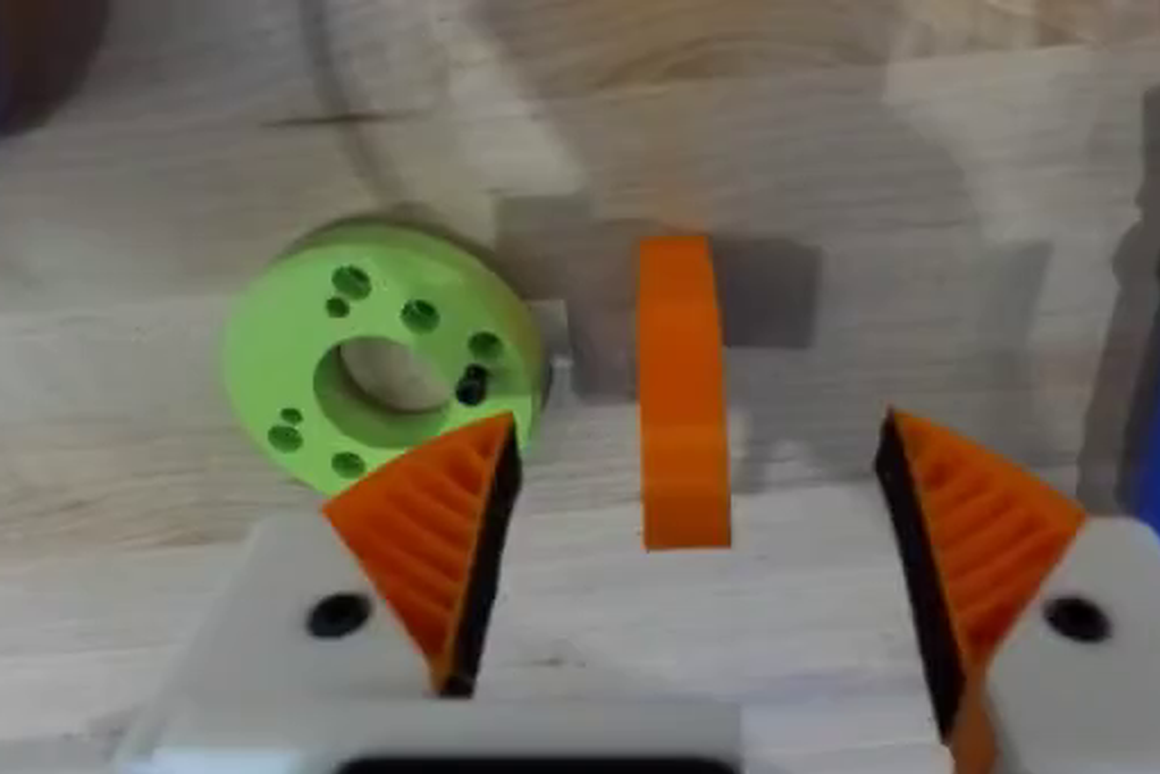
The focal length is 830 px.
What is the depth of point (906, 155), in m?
0.228
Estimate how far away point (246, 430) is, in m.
0.265
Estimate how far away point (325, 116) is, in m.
0.216
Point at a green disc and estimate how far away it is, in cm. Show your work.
Position in the image: (382, 282)
Edge pixels: (228, 386), (528, 312)
Size in pixels = √((528 - 228)² + (386 - 312)²) = 309 px
Real size ≈ 8.7 cm
Distance = focal length × real size / size in pixels = 830 × 8.7 / 309 = 23.4 cm
